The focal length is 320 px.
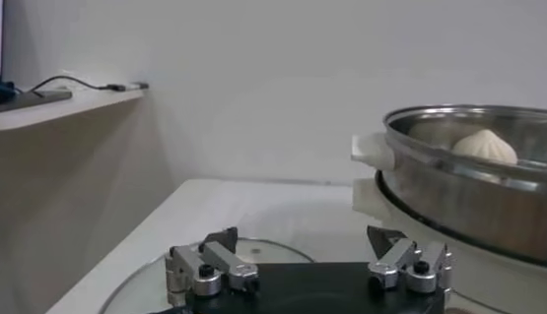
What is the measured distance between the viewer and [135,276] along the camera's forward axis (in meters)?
0.45

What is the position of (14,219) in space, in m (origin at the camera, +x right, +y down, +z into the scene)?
(-0.722, 0.173, 0.925)

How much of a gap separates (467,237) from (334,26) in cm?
49.4

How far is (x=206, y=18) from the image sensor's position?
66.8cm

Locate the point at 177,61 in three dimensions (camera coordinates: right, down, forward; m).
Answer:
(-0.206, -0.206, 0.707)

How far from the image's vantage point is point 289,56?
0.66 meters

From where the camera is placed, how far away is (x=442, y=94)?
63.3 centimetres

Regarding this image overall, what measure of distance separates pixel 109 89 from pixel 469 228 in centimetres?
67.2

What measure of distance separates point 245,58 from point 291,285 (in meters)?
0.59

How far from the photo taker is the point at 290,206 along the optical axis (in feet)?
2.09

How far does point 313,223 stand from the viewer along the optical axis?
0.57 metres

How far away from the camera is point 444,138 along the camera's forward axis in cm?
44.3

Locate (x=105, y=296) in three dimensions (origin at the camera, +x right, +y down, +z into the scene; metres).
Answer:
(-0.213, 0.178, 0.417)

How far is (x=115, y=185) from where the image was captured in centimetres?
83.5

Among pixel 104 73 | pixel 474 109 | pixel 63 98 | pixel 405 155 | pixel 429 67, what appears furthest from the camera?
pixel 104 73

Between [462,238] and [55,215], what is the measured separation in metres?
0.98

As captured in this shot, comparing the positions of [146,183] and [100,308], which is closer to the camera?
[100,308]

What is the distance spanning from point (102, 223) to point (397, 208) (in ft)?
2.69

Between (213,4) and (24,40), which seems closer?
(213,4)

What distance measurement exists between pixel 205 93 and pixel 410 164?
1.728 feet

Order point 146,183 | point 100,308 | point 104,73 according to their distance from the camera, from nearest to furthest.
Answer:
point 100,308
point 104,73
point 146,183

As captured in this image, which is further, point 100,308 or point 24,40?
point 24,40

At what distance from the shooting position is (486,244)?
24.7 cm
